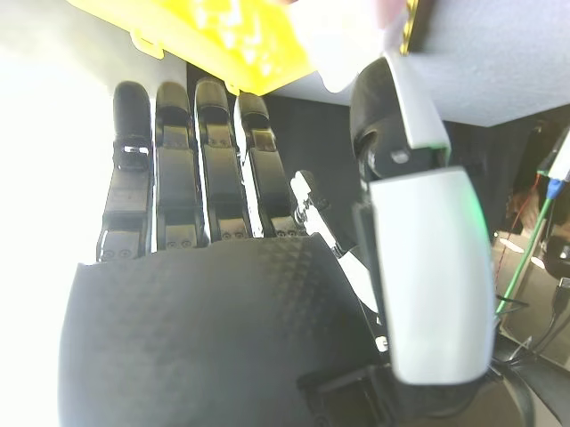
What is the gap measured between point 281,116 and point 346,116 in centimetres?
14.9

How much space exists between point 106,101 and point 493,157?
929 mm

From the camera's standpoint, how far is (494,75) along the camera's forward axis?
32.4 cm

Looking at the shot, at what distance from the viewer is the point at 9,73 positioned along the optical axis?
0.827ft

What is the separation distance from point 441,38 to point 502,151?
70.7 cm

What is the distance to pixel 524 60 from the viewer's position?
272 millimetres

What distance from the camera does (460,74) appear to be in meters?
0.342

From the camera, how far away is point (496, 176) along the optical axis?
78.9 centimetres

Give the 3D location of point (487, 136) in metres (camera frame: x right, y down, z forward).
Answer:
(0.568, -0.262, 0.775)

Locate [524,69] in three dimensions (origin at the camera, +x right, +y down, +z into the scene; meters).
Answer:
(0.260, -0.175, 0.292)

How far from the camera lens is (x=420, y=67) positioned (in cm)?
34.0

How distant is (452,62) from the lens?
0.310 metres

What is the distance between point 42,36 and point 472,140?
919mm

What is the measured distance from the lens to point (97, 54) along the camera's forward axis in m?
0.332

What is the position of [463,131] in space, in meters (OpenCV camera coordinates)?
(0.489, -0.271, 0.765)

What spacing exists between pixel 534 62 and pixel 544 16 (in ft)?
0.316

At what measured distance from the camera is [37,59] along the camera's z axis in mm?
273
